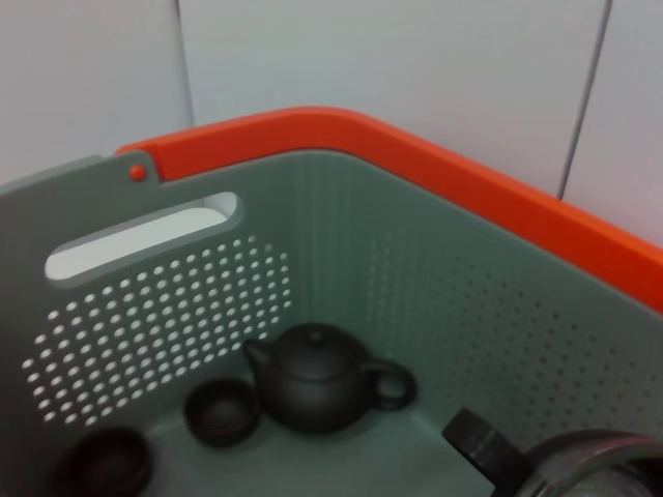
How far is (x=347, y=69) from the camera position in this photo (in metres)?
0.413

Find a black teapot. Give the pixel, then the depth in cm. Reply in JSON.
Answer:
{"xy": [316, 388], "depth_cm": 39.9}

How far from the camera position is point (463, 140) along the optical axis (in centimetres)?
35.9

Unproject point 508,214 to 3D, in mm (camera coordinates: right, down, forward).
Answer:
(84, -17, 310)

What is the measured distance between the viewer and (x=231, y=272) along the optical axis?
0.398 metres

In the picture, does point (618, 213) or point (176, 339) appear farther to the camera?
point (176, 339)

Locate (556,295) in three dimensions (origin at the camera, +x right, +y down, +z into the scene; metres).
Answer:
(0.104, 0.022, 0.300)

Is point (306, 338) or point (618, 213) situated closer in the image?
point (618, 213)

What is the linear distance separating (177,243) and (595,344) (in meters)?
0.232

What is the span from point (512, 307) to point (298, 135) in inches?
6.20

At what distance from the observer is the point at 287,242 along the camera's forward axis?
41.0 cm

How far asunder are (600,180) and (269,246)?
0.661ft

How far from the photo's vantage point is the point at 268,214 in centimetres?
39.2

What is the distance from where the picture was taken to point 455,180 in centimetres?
32.8

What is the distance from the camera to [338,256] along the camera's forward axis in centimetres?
41.4

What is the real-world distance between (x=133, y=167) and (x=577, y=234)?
0.222m

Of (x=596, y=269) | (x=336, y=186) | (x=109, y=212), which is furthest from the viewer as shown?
(x=336, y=186)

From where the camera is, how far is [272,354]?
41.6 centimetres

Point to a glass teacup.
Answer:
[585, 464]
